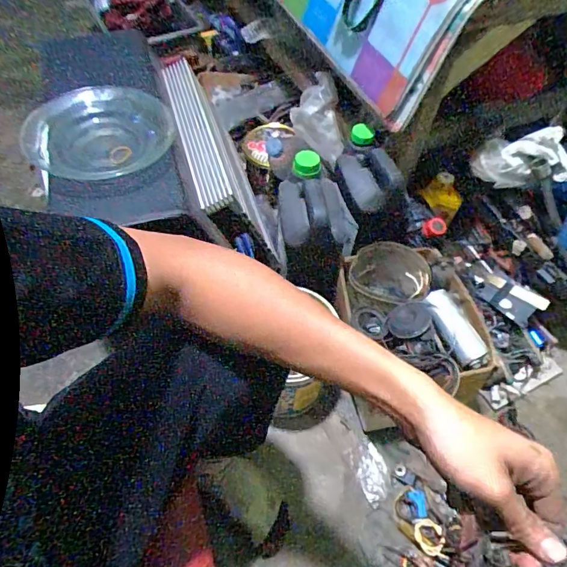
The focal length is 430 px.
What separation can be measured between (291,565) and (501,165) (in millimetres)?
811

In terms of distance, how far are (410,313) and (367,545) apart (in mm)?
387

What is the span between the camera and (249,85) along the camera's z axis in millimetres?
1356

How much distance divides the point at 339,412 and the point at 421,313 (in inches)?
10.56

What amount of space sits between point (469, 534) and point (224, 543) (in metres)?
0.41

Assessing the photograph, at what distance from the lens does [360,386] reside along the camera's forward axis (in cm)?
33.0

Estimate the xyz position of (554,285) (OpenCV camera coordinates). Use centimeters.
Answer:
(53.1, 0.4, 84.3)

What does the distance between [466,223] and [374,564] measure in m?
0.68

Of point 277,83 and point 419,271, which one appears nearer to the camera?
point 419,271

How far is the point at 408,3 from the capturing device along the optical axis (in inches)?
27.39

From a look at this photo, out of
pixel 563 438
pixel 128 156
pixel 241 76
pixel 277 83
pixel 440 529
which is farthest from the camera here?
pixel 241 76

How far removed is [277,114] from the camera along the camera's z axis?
1.15 metres

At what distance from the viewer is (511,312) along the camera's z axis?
88.3 cm

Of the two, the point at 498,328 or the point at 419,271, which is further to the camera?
the point at 498,328

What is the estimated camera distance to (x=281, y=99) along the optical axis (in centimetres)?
116.5

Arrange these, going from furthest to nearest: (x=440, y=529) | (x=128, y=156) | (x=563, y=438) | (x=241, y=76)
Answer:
1. (x=241, y=76)
2. (x=563, y=438)
3. (x=440, y=529)
4. (x=128, y=156)

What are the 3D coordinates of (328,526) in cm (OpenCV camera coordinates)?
(7.4, 40.2, 71.0)

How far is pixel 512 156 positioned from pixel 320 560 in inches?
31.20

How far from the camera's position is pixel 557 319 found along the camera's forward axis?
2.857 feet

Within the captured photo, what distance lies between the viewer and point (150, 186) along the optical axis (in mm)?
639

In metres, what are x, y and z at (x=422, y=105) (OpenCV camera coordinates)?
(0.237, -0.304, 0.735)

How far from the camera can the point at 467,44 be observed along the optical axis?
663 mm

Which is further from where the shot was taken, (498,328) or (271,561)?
(498,328)
